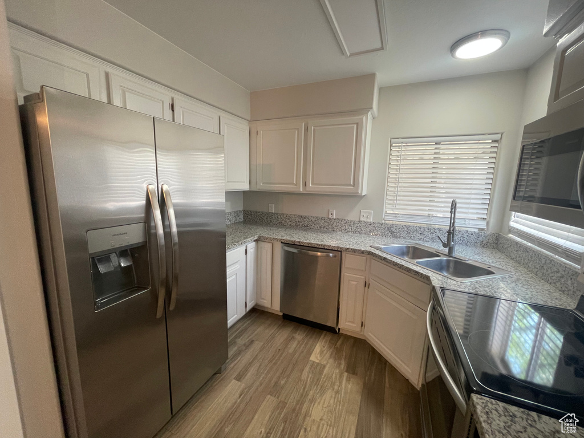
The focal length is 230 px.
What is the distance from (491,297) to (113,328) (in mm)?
1770

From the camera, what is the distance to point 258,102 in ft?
8.41

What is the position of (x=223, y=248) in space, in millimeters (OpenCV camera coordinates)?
(-468, 200, 1596)

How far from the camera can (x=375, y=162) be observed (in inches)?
96.7

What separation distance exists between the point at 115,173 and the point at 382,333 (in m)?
2.04

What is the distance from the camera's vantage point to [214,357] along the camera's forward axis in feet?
5.41

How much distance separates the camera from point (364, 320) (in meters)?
2.09

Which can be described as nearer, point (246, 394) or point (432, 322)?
point (432, 322)

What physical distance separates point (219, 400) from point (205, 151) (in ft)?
5.27

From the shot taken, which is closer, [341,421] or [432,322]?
[432,322]

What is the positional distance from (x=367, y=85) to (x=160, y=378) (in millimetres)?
2595

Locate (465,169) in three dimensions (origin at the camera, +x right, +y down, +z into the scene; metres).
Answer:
(1.59, -0.45, 2.15)

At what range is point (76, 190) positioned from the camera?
861 mm

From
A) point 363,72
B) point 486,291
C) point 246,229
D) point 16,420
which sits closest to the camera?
point 16,420

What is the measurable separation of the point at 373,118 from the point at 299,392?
8.14 feet

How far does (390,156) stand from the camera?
2406mm

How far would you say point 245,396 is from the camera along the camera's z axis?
1.58m

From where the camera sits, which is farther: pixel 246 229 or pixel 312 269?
pixel 246 229

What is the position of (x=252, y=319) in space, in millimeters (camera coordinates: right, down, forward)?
(-416, 1058, 2461)

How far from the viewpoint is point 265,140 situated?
8.54 feet

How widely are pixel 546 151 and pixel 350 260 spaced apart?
4.65 feet

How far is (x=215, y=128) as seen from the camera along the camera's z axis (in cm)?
217

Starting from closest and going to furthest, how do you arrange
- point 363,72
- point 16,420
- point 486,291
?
point 16,420 → point 486,291 → point 363,72
